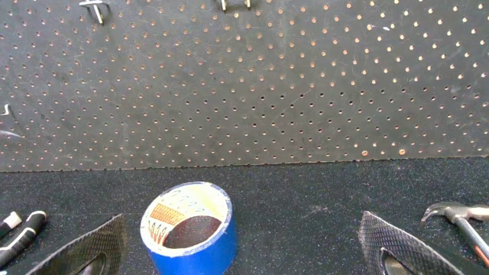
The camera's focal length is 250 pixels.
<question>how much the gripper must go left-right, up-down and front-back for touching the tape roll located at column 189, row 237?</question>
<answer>Left: 63 millimeters, down: 153 millimeters, forward: 119 millimeters</answer>
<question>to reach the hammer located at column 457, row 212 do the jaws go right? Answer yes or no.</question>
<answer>Yes</answer>
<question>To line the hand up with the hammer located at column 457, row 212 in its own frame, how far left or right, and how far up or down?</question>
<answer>Right: 223 millimeters, down: 118 millimeters</answer>
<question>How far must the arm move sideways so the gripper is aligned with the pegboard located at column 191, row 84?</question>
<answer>Left: 74 millimeters</answer>
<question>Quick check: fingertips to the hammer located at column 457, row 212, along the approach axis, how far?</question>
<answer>125 millimeters</answer>
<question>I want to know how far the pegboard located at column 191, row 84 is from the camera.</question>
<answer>334 millimeters</answer>
